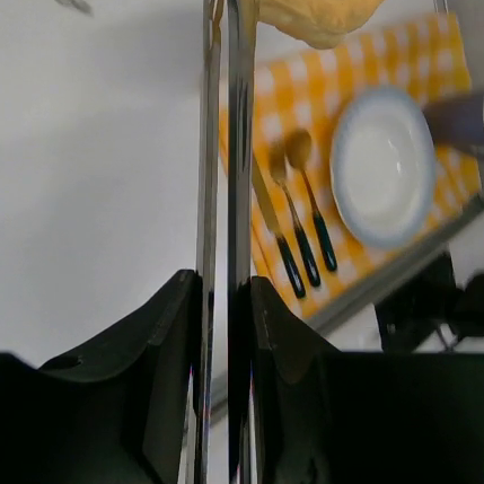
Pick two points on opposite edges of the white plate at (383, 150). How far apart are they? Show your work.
True span ≈ 19.9 cm
Edge pixels: (383, 87), (383, 247)
Span in pixels = 247 - 87 = 160 px
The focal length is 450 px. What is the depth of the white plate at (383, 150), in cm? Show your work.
Depth = focal length * true span / span in pixels = 450 * 19.9 / 160 = 56.0 cm
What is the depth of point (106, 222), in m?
0.395
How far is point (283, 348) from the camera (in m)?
0.084
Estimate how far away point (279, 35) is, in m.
0.494
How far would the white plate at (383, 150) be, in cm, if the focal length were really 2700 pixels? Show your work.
Depth = focal length * true span / span in pixels = 2700 * 19.9 / 160 = 335.8 cm
